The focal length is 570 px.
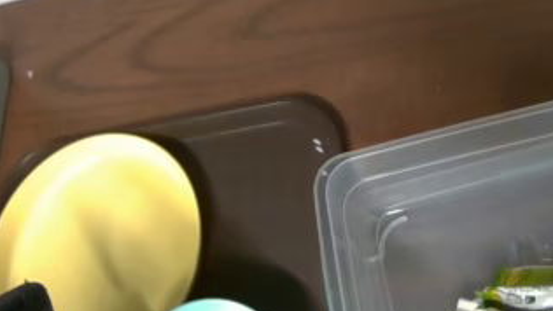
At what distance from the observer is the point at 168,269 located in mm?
439

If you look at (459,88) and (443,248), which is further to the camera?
(459,88)

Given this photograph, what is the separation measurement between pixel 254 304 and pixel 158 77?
22.1 centimetres

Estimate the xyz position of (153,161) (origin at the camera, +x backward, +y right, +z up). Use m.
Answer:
(-0.464, -0.097, -0.004)

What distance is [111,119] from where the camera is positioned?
513mm

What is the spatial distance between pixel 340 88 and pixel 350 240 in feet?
0.539

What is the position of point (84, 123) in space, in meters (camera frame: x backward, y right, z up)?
(-0.521, -0.169, 0.030)

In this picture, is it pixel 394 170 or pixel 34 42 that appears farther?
pixel 34 42

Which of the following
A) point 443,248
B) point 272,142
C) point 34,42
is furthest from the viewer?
point 34,42

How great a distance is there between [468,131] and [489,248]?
9.1cm

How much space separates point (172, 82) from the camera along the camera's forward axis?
19.89 inches

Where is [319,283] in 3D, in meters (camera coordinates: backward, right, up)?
(-0.402, 0.031, -0.090)

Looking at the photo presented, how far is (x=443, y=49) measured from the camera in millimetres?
430

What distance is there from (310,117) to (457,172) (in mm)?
130

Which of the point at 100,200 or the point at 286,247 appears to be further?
the point at 100,200

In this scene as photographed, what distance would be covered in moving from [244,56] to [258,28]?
0.095 ft

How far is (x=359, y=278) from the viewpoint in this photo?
0.311 meters

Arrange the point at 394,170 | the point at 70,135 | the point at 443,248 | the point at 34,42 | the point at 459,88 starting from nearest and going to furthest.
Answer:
the point at 394,170 → the point at 443,248 → the point at 459,88 → the point at 70,135 → the point at 34,42

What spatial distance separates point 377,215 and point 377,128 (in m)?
0.073

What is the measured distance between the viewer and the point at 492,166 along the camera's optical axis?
361mm

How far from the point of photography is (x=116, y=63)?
21.03 inches

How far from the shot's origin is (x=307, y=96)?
0.456 metres

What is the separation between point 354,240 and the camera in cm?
33.1
